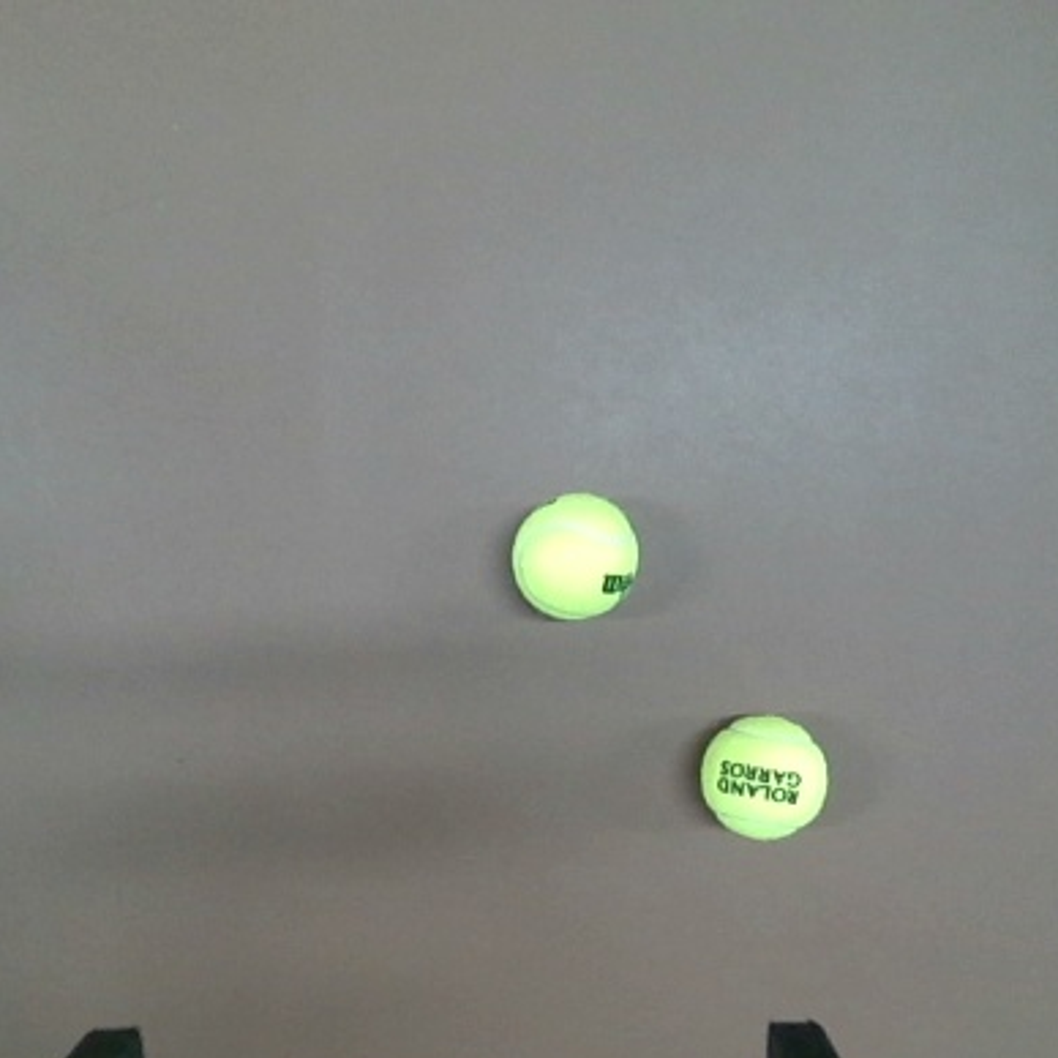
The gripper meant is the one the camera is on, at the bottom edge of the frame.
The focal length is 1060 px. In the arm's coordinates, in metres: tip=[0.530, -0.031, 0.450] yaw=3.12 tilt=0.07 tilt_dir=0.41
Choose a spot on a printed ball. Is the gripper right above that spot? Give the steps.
Printed ball: pixel (764, 778)
Spot straight below the gripper: (551, 646)
Gap right in the picture ≈ 0.114 m
Gap up in the picture ≈ -0.063 m
Picture right, in the arm's axes = (cos(yaw), sin(yaw)) = (cos(3.12), sin(3.12)) = (-1.000, 0.022)
Picture up, in the arm's axes = (-sin(yaw), cos(yaw)) = (-0.022, -1.000)
Move = gap right * picture right + gap up * picture up = 0.114 * (-1.000, 0.022) + (-0.063) * (-0.022, -1.000) = (-0.113, 0.066) m
Target = tip + move = (0.530, -0.031) + (-0.113, 0.066) = (0.417, 0.035) m
Length of the move = sqrt((-0.113)^2 + 0.066^2) = 0.131 m
Lined up (within 0.02 m)? 0.131 >= 0.02, so no
